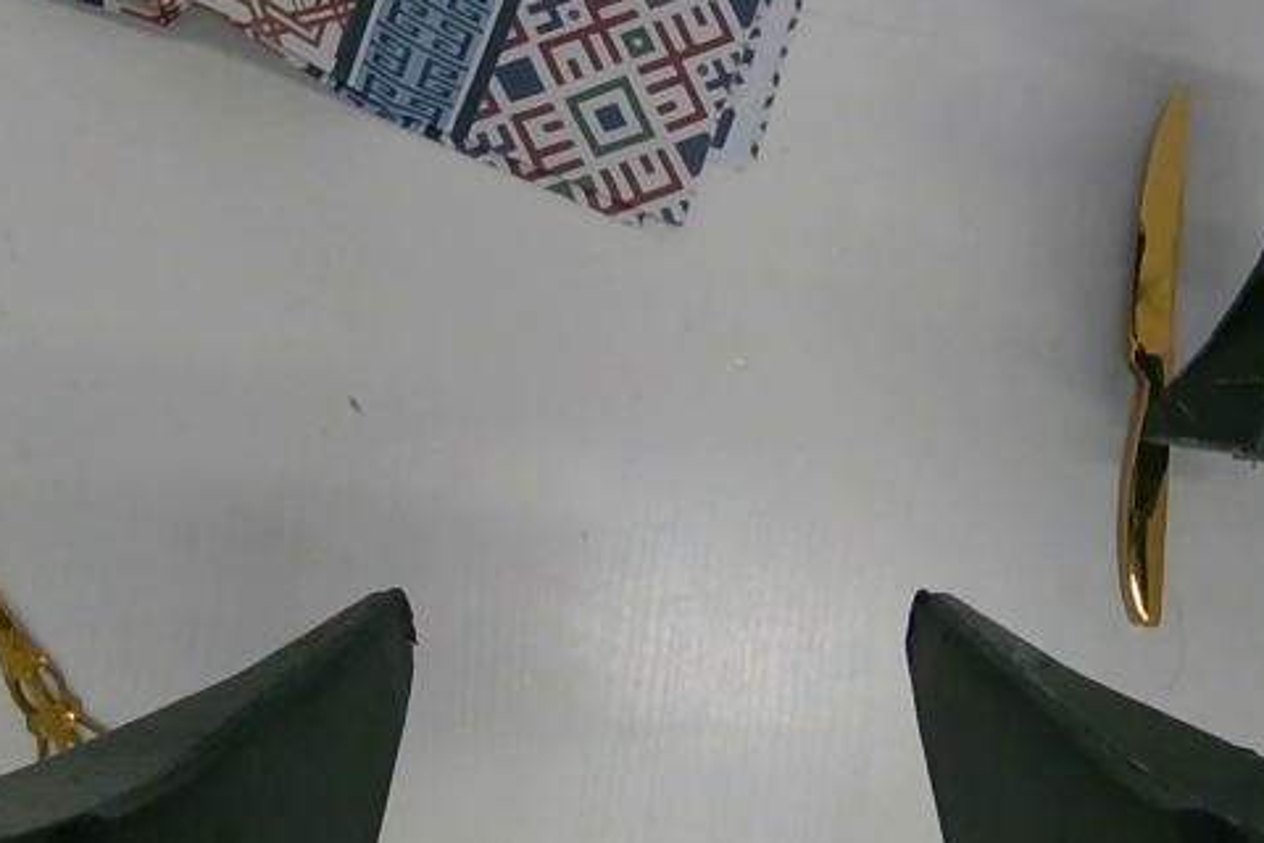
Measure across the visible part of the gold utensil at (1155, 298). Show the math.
Physical size ≈ 20.5 cm
Edges: (1137, 622), (1166, 107)
Apparent size = √((1166 − 1137)² + (622 − 107)²) = 516 px
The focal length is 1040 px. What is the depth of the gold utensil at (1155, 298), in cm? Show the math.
Depth = focal length × physical size / apparent size = 1040 × 20.5 / 516 = 41.3 cm
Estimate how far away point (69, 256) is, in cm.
33.3
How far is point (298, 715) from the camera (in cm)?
10.4
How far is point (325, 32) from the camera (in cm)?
33.5
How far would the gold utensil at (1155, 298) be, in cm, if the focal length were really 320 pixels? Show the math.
Depth = focal length × physical size / apparent size = 320 × 20.5 / 516 = 12.7 cm
